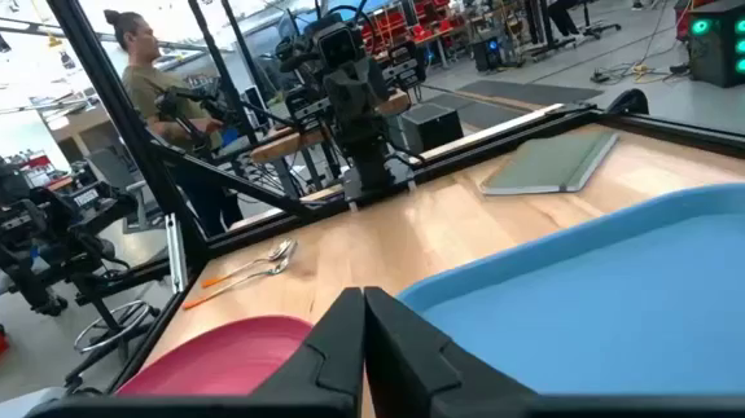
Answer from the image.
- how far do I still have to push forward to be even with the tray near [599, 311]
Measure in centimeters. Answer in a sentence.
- The forward offset of the tray near [599, 311] from the gripper's fingertips along the tool axis is 18.2 centimeters.
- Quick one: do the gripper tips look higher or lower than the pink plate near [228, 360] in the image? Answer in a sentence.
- In the image, the gripper tips appear higher than the pink plate near [228, 360].
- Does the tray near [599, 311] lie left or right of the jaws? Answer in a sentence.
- The lateral correction needed for the tray near [599, 311] is to the right.
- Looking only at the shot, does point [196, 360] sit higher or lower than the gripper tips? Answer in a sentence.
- In the shot, point [196, 360] appears lower than the gripper tips.
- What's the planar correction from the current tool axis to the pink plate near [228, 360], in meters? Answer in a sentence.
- To center the pink plate near [228, 360] on the tool axis, the gripper moves 0.119 meters left and 0.228 meters down.
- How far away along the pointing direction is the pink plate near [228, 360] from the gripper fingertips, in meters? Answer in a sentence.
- Counting only the direction the gripper points, the pink plate near [228, 360] is ahead of the jaw tips by 0.276 meters.
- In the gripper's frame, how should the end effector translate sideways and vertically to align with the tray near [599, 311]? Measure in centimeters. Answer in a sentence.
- Aligning the claw with the tray near [599, 311] in the gripper's own frame takes 19.4 centimeters right and 11.1 centimeters down.
